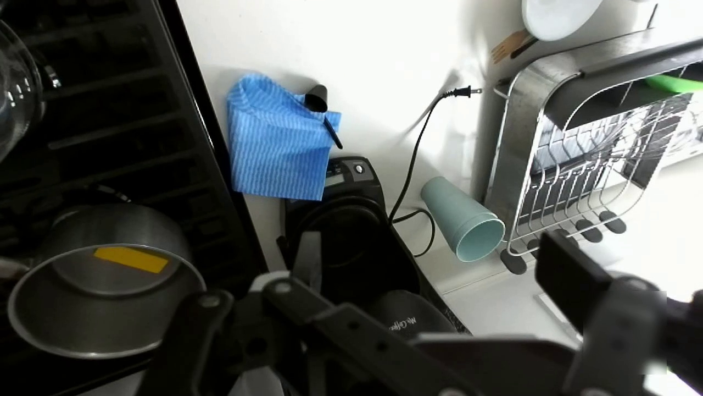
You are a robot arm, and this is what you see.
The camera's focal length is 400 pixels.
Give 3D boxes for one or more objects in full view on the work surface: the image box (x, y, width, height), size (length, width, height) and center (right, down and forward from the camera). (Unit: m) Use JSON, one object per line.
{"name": "blue striped cloth", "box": [227, 74, 114, 126], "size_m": [0.161, 0.142, 0.048], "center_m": [-0.089, -0.074, 0.540]}

